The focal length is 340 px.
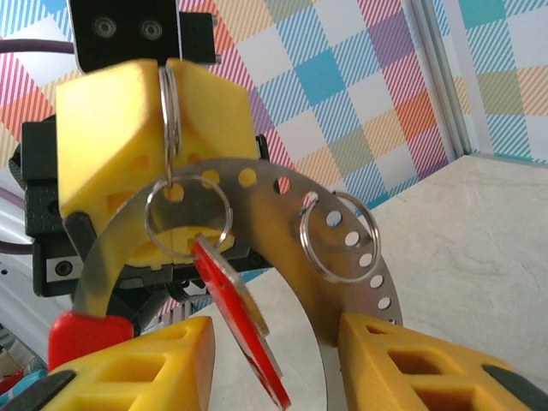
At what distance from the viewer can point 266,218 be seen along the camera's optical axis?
76 millimetres

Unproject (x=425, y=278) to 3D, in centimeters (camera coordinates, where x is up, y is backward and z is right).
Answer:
(-10.6, -49.1, 22.9)

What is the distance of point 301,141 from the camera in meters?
0.720

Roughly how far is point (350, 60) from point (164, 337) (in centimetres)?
73.0

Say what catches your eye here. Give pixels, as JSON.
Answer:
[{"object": "key", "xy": [244, 339]}, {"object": "thin small ring", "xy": [168, 104]}, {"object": "keyring", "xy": [305, 236]}]

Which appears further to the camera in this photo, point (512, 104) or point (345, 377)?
point (512, 104)

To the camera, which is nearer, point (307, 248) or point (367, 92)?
point (307, 248)

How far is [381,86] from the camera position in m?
0.727

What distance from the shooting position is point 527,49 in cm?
55.1

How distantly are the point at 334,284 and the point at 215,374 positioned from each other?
1.664ft

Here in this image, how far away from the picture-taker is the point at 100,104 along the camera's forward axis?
70 millimetres

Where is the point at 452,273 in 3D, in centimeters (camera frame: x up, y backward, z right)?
(-9.5, -47.5, 26.0)

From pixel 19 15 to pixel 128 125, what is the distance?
27.27 inches

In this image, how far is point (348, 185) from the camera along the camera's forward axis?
0.774 metres

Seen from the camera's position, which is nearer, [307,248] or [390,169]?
[307,248]

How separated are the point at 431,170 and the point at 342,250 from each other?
0.829 meters

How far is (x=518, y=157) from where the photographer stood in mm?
672

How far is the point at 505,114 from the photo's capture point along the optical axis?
649 mm
